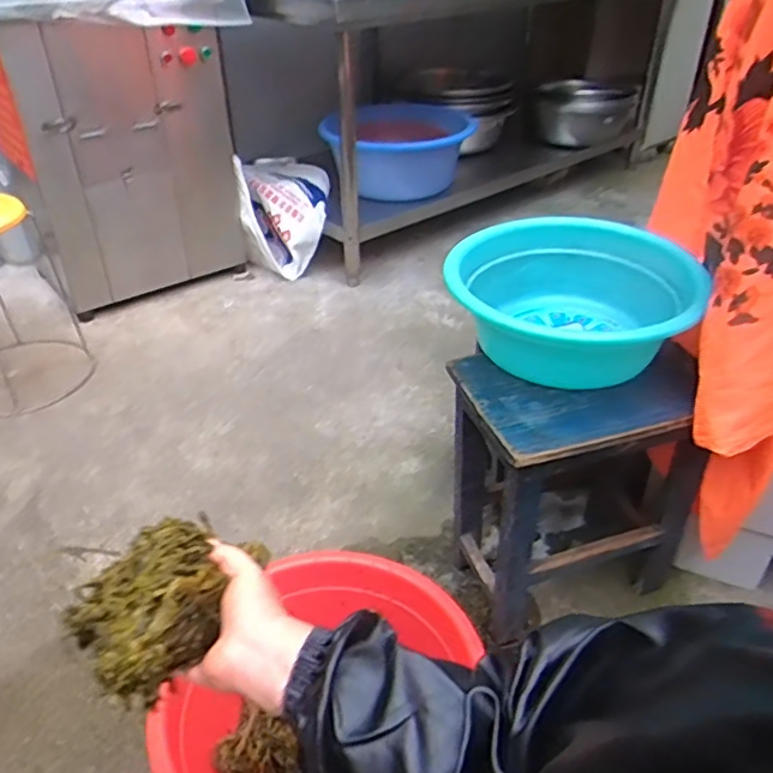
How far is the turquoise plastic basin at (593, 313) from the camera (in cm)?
96.0
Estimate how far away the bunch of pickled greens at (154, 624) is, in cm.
54.5
